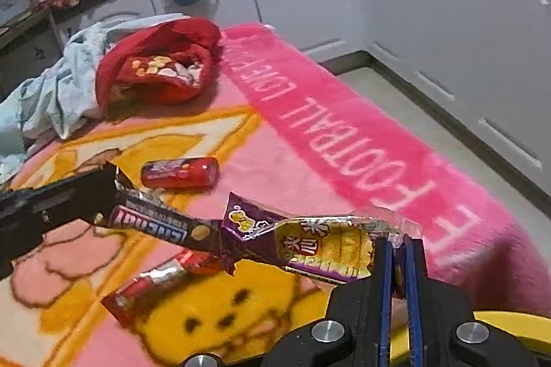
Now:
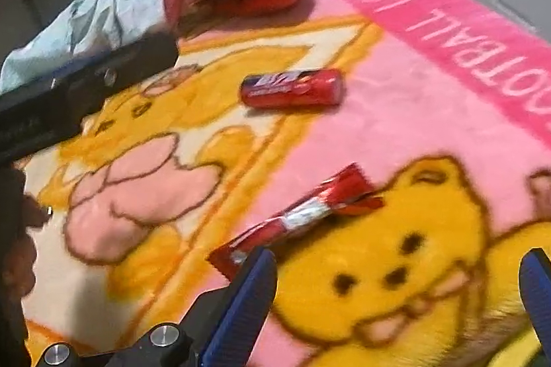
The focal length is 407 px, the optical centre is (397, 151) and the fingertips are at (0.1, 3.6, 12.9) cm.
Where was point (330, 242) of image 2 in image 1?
[186, 294]
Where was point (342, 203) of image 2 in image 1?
[195, 265]
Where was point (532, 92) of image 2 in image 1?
[366, 171]
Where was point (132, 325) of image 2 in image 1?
[54, 351]
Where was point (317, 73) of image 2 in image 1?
[196, 160]
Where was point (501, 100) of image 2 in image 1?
[338, 180]
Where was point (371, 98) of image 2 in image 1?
[238, 181]
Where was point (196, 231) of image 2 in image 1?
[102, 284]
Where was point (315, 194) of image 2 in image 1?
[175, 257]
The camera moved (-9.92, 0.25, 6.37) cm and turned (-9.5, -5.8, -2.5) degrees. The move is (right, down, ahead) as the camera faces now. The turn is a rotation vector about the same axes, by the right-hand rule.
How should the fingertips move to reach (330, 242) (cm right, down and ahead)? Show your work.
In image 1: (186, 294)
Lens distortion: too large to triangulate
Depth by eye: about 24.3 cm
Right of the camera: about -4.1 cm
Down from the camera: about 5.6 cm
From the fingertips = (right, down, depth) - fingertips = (-4.1, 5.6, 24.3) - (0.1, 3.6, 12.9) = (-4.2, 2.0, 11.4) cm
Between the fingers? no
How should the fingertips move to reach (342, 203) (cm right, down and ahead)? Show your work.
In image 1: (195, 265)
Lens distortion: too large to triangulate
Depth by eye: about 24.9 cm
Right of the camera = (x - centre x) * depth / focal length = (342 - 397) * 24.9 / 407 = -3.4 cm
Down from the camera = (y - centre y) * depth / focal length = (203 - 151) * 24.9 / 407 = 3.2 cm
From the fingertips = (right, down, depth) - fingertips = (-3.4, 3.2, 24.9) - (0.1, 3.6, 12.9) = (-3.5, -0.4, 12.0) cm
Between the fingers? no
